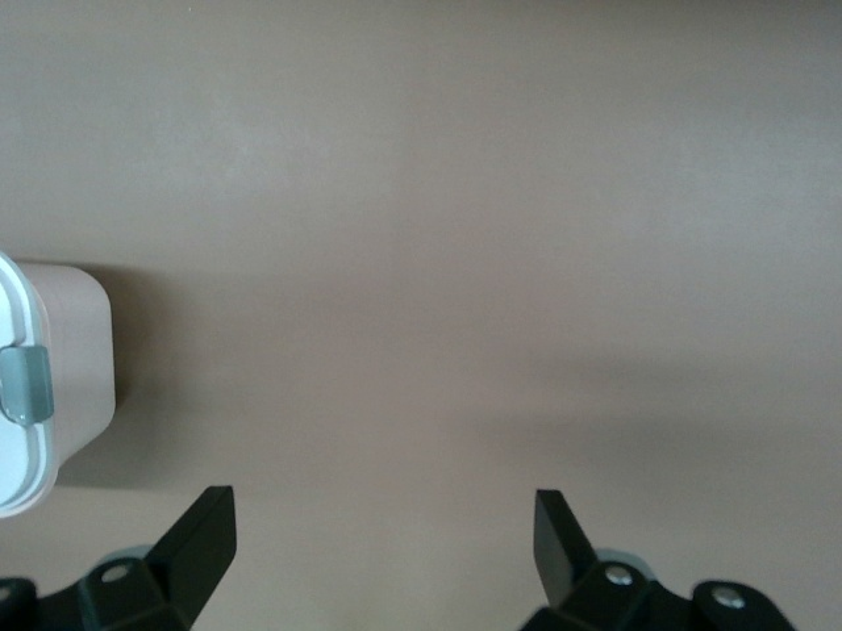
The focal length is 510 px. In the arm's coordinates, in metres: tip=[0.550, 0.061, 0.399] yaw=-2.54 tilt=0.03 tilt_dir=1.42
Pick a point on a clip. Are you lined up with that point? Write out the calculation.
Clip: at (26, 384)
Going straight down, the gripper lands at: (419, 321)
Offset right in the image ≈ -0.317 m
Offset up in the image ≈ -0.025 m
Image right, in the arm's axes = (cos(yaw), sin(yaw)) = (cos(-2.54), sin(-2.54)) = (-0.824, -0.566)
Image up, in the arm's axes = (-sin(yaw), cos(yaw)) = (0.566, -0.824)
Move = offset right × image right + offset up × image up = -0.317 × (-0.824, -0.566) + (-0.025) × (0.566, -0.824) = (0.247, 0.200) m
Goal = tip + move = (0.550, 0.061) + (0.247, 0.200) = (0.797, 0.261) m
Length of the move = √(0.247² + 0.200²) = 0.318 m
Lined up (within 0.02 m)? 0.318 ≥ 0.02, so no
